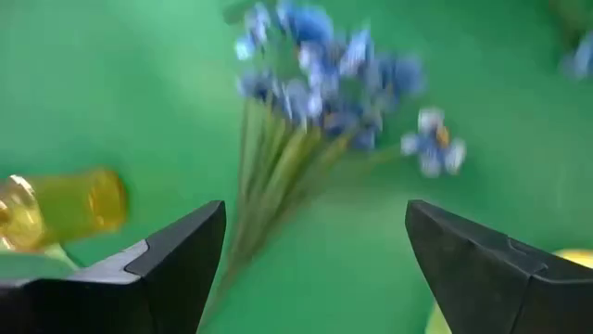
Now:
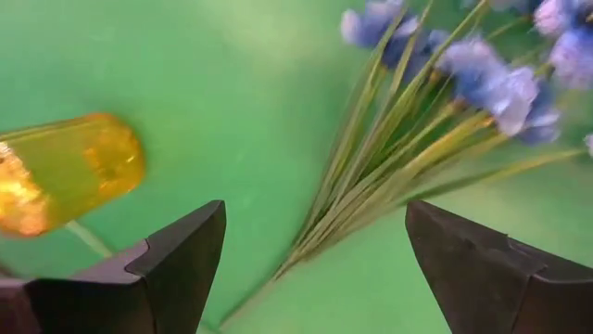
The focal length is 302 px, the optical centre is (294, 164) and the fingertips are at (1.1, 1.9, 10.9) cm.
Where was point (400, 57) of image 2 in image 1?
[266, 95]
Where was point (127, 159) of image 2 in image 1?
[113, 200]
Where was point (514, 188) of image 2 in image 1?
[366, 199]
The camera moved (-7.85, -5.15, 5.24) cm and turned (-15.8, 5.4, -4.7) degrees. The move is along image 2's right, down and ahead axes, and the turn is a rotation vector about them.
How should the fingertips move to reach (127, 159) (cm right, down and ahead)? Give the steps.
In image 1: (113, 200)
Lens distortion: small
Without the rotation = (113, 200) rotated by (15.8, -5.4, 4.7) degrees = (70, 98)
Disparity in y = 98 - 159 = -61 px
Pixels from centre = 98 - 164 = -66 px
Depth = (focal length * move down - pixels from centre * move ahead) / disparity = (302 * (-5.15) - (-66) * 5.24) / (-61) = (-1555.3 - (-345.84)) / (-61) = -1209.46 / (-61) = 19.8 cm
Right of the camera ≈ -11.1 cm
Down from the camera ≈ -0.3 cm
From the fingertips = (right, down, depth) - fingertips = (-11.1, -0.3, 19.8) - (1.1, 1.9, 10.9) = (-12.2, -2.2, 8.9) cm
Would closing now pinch that exact spot? no
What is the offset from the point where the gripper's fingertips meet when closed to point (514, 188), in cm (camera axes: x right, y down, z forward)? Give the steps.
In image 1: (366, 199)
Lens distortion: small
Without the rotation = (366, 199) rotated by (15.8, -5.4, 4.7) degrees = (337, 120)
Disparity in x = 337 - 514 = -177 px
Pixels from centre = 337 - 294 = 43 px
Depth = (focal length * move right - pixels from centre * move ahead) / disparity = (302 * (-7.85) - 43 * 5.24) / (-177) = (-2370.7 - 225.32) / (-177) = -2596.02 / (-177) = 14.7 cm
Right of the camera ≈ 10.9 cm
Down from the camera ≈ 1.2 cm
From the fingertips = (right, down, depth) - fingertips = (10.9, 1.2, 14.7) - (1.1, 1.9, 10.9) = (9.8, -0.7, 3.8) cm
Would closing now pinch that exact spot? no
